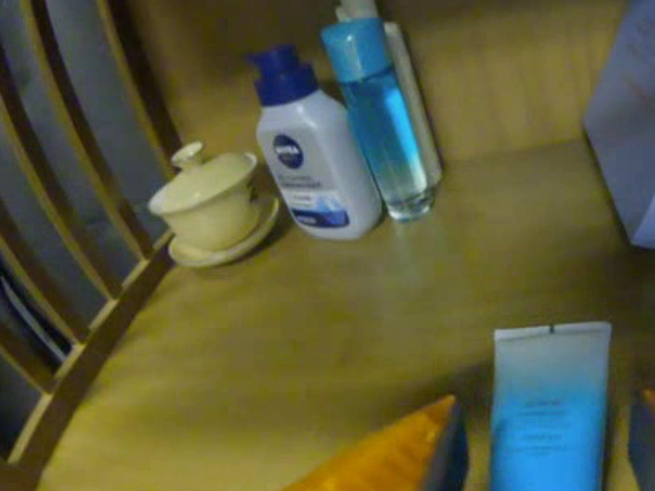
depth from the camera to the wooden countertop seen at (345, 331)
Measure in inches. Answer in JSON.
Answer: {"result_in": 10.5}
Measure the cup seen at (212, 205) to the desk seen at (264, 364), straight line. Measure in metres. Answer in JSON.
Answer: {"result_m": 0.124}
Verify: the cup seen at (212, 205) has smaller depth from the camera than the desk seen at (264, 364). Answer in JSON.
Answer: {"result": false}
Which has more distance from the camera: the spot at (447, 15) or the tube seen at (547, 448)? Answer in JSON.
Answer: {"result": "spot at (447, 15)"}
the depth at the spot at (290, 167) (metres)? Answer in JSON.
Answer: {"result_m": 0.319}
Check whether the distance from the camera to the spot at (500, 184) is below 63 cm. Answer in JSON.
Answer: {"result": true}
